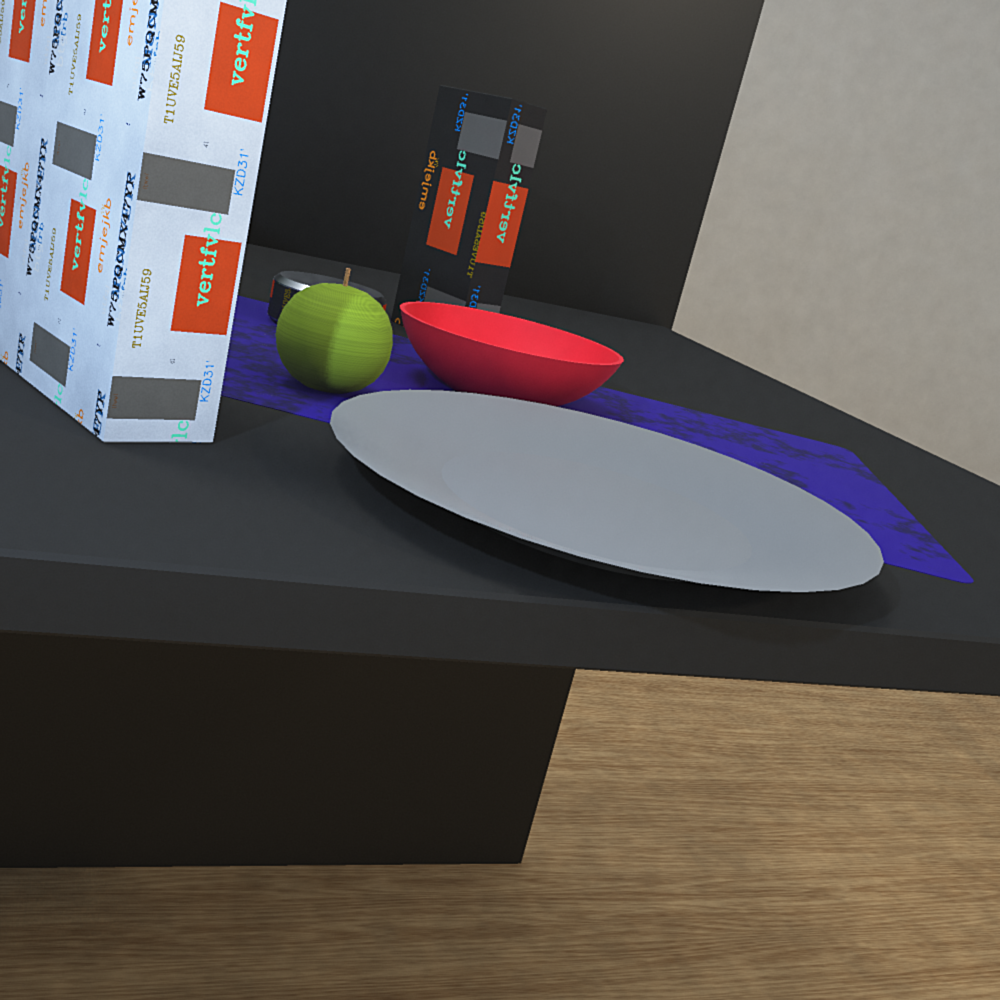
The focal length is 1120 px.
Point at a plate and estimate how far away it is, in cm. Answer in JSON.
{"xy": [606, 492], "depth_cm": 57.4}
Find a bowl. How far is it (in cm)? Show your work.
Position in the image: (502, 364)
Edges: (409, 338), (608, 378)
Span in the image = sqrt((608 - 409)**2 + (378 - 338)**2) = 203 px
Real span ~ 13.1 cm
Distance = focal length * real span / span in the image = 1120 * 13.1 / 203 = 72.3 cm
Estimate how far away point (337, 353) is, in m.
0.620
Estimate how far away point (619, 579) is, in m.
0.465
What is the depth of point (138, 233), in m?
0.449
